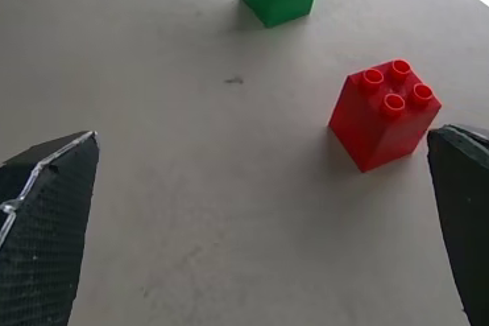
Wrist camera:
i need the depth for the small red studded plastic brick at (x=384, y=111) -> 21.4 centimeters
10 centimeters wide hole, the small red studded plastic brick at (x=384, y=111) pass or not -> Yes
